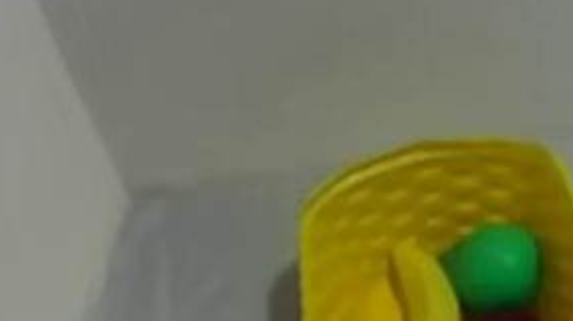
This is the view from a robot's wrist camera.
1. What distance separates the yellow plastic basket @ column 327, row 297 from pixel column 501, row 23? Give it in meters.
~0.280 meters
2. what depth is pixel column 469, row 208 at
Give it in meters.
~0.577 meters
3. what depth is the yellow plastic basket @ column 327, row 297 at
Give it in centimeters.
~53.1 centimeters
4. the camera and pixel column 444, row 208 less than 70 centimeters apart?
Yes
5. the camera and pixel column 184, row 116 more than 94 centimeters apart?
No
